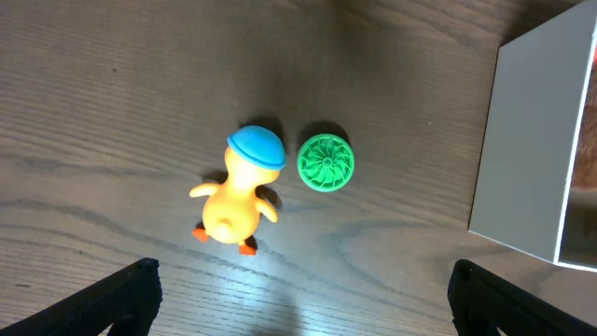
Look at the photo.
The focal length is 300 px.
If I put my fingers on the left side of the round green ribbed disc near 326,157, from the camera's view, are they between the round green ribbed disc near 326,157 and the small orange-yellow duck near 235,208?
=> yes
A robot computes the horizontal offset from the round green ribbed disc near 326,157 to the small orange-yellow duck near 235,208 in image pixels, with x increasing rightward. Is that offset positive or negative?
=> negative
